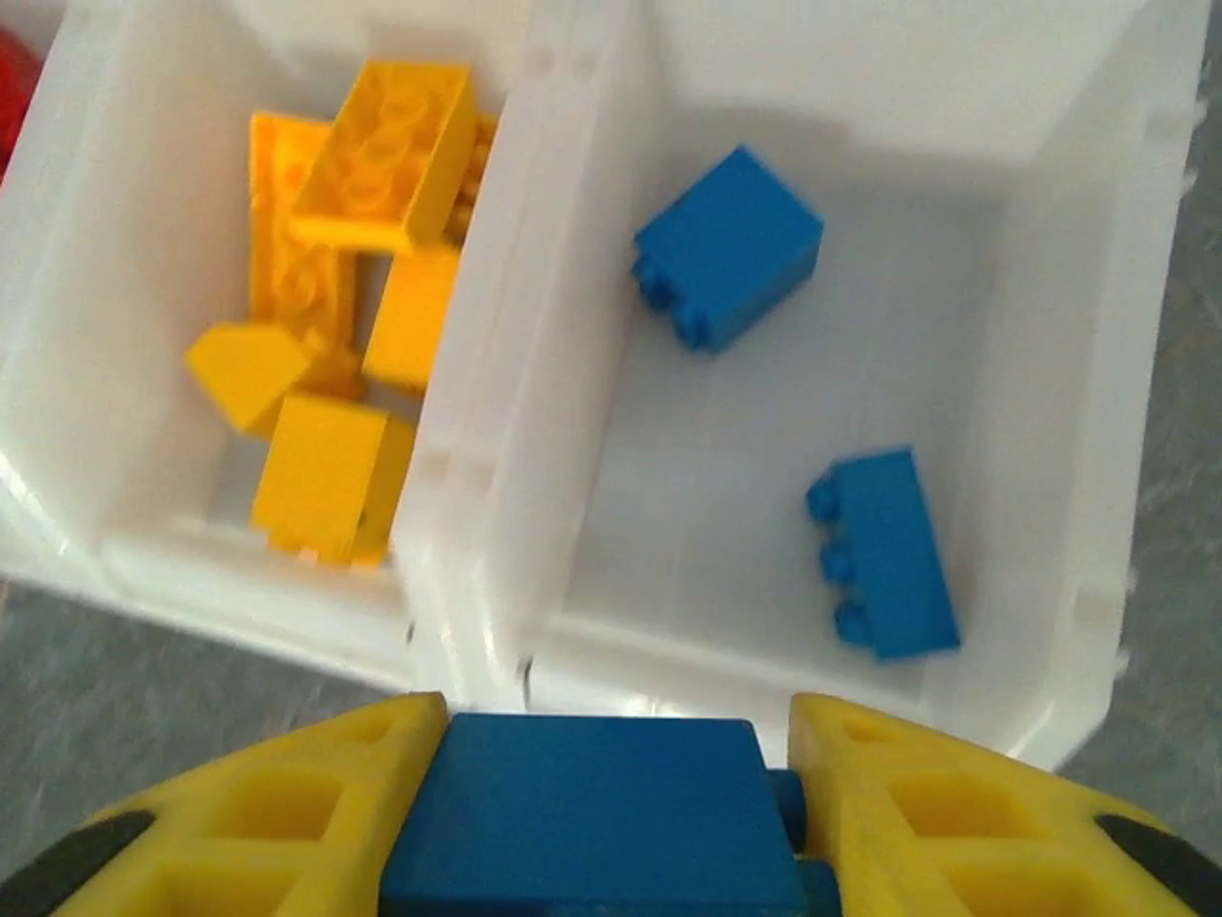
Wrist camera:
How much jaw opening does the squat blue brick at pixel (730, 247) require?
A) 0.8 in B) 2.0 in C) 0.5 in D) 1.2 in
B)
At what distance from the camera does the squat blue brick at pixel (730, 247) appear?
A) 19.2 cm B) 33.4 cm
A)
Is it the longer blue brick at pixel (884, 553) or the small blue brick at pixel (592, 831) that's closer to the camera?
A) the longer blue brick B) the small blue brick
B)
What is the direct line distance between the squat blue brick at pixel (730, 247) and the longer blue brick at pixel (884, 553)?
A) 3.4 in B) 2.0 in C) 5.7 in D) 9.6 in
A)
